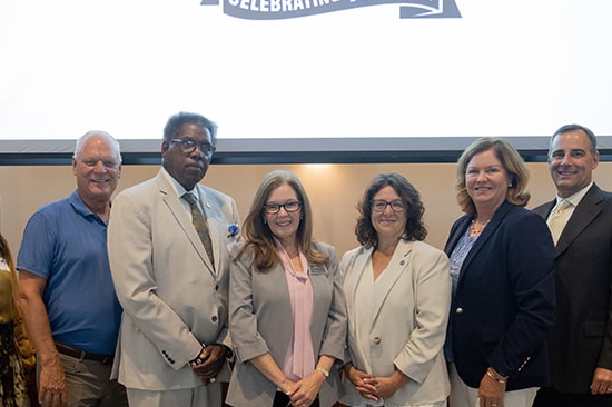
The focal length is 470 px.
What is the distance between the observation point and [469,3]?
9.41 ft

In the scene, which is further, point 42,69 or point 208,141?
point 42,69

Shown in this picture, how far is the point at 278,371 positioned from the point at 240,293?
1.07 ft

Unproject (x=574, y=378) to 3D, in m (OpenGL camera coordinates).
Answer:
(1.09, -0.72, -1.96)

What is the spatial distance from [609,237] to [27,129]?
3.05 metres

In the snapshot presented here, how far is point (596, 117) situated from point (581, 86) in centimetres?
21

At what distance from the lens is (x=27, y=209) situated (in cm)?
290

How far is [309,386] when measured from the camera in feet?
5.70

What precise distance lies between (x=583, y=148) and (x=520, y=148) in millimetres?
799

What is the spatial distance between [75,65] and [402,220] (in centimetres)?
213

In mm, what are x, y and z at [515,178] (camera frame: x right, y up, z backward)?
(819, 96, -1909)

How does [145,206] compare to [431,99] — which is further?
[431,99]

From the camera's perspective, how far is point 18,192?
9.50 feet

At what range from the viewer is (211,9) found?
2807 mm

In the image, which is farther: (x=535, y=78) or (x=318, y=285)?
(x=535, y=78)

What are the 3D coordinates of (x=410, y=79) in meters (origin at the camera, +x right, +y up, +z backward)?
(0.61, 0.73, -2.87)

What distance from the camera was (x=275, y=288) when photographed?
5.77ft

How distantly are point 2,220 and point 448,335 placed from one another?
272 cm

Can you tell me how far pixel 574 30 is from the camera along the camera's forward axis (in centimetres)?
289

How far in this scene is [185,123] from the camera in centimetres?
190

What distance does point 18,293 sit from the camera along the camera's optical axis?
1.94 meters
